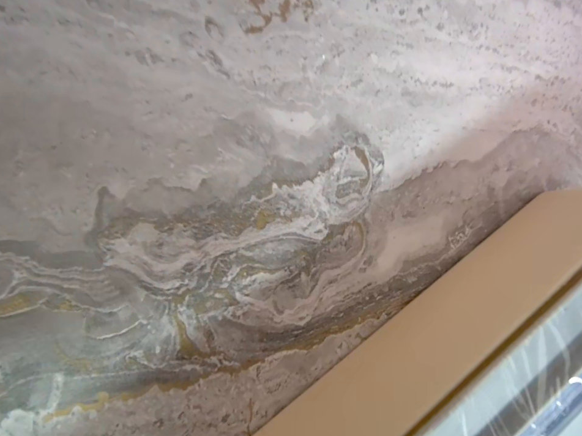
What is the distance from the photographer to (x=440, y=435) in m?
0.102

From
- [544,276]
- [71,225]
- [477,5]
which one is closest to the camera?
[544,276]

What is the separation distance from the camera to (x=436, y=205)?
169 millimetres

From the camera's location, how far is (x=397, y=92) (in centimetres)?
16.5

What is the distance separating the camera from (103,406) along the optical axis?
146mm

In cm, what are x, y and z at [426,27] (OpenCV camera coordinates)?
(5.6, -7.2, 16.6)

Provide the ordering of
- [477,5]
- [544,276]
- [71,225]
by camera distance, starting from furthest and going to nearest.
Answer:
[477,5], [71,225], [544,276]

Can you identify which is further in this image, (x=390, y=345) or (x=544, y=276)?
(x=390, y=345)

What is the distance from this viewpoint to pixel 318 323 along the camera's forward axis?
16.0 centimetres

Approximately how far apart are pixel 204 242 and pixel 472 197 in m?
0.112

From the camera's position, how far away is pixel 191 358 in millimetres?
151

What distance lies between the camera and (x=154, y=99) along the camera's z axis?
0.148 metres

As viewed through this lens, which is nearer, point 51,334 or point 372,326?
point 51,334

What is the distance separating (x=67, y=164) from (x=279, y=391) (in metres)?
0.102

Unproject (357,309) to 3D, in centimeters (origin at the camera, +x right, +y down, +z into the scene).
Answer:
(2.8, 3.5, 16.3)

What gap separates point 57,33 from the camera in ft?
0.470

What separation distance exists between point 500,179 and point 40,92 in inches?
6.83

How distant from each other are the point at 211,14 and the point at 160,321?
0.100 meters

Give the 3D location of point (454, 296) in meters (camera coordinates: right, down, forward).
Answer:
(0.063, 0.028, 0.149)

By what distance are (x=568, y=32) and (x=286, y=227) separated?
156mm

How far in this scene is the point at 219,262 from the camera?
0.153 m

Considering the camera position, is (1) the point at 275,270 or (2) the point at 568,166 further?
(2) the point at 568,166

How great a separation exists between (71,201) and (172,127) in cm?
3.8
